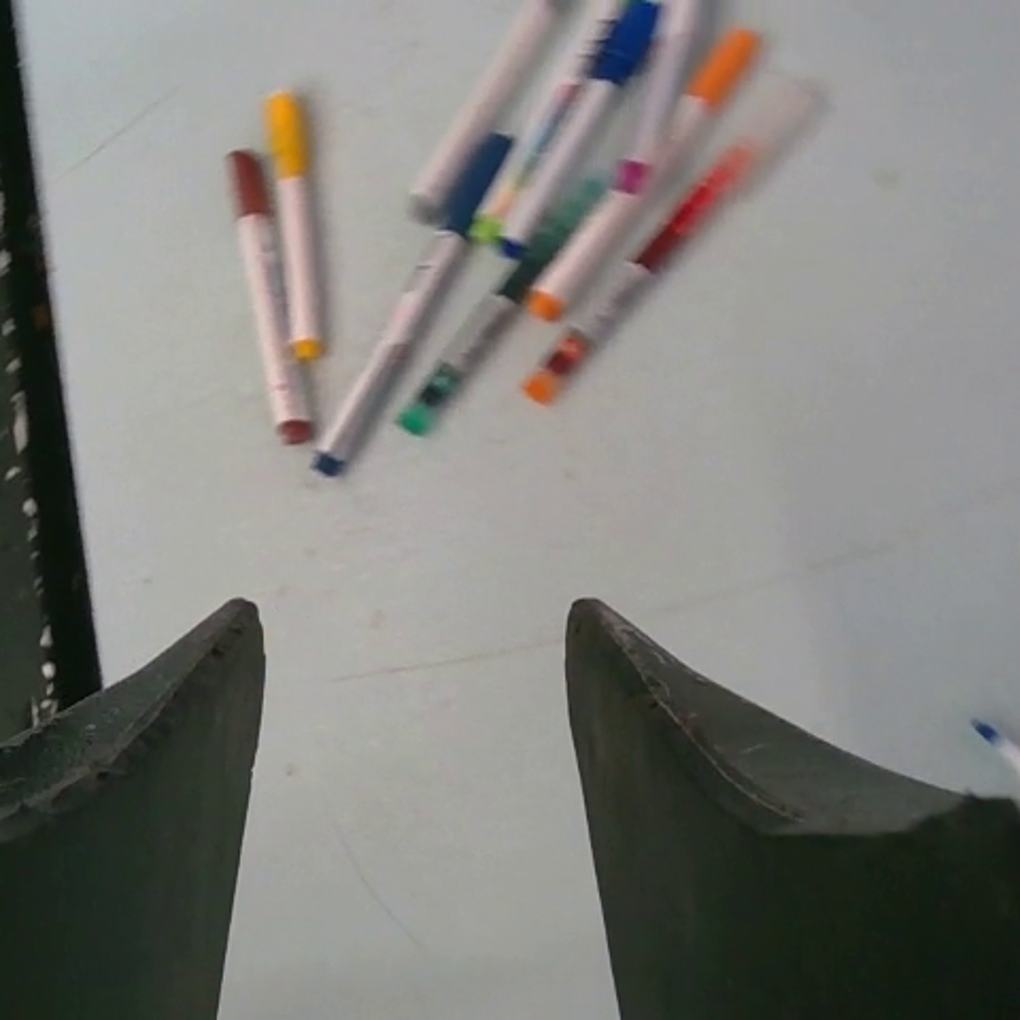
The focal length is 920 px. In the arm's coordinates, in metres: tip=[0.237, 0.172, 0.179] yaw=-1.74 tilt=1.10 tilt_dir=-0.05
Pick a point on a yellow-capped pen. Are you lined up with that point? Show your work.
Yellow-capped pen: at (285, 117)
Where the gripper would land if lowered vertically: (542, 657)
Gap right in the picture ~ -0.089 m
Gap up in the picture ~ 0.209 m
Picture right, in the arm's axes = (cos(yaw), sin(yaw)) = (cos(-1.74), sin(-1.74)) = (-0.168, -0.986)
Picture up, in the arm's axes = (-sin(yaw), cos(yaw)) = (0.986, -0.168)
Move = gap right * picture right + gap up * picture up = -0.089 * (-0.168, -0.986) + 0.209 * (0.986, -0.168) = (0.221, 0.053) m
Goal = tip + move = (0.237, 0.172) + (0.221, 0.053) = (0.458, 0.225) m
Distance to move = sqrt(0.221**2 + 0.053**2) = 0.227 m
Lined up (within 0.02 m)? 0.227 >= 0.02, so no
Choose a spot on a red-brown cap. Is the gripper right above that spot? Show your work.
Red-brown cap: at (241, 160)
Where the gripper would land if lowered vertically: (542, 657)
Gap right in the picture ~ -0.109 m
Gap up in the picture ~ 0.195 m
Picture right, in the arm's axes = (cos(yaw), sin(yaw)) = (cos(-1.74), sin(-1.74)) = (-0.168, -0.986)
Picture up, in the arm's axes = (-sin(yaw), cos(yaw)) = (0.986, -0.168)
Move = gap right * picture right + gap up * picture up = -0.109 * (-0.168, -0.986) + 0.195 * (0.986, -0.168) = (0.211, 0.075) m
Goal = tip + move = (0.237, 0.172) + (0.211, 0.075) = (0.448, 0.247) m
Distance to move = sqrt(0.211**2 + 0.075**2) = 0.224 m
Lined up (within 0.02 m)? 0.224 >= 0.02, so no
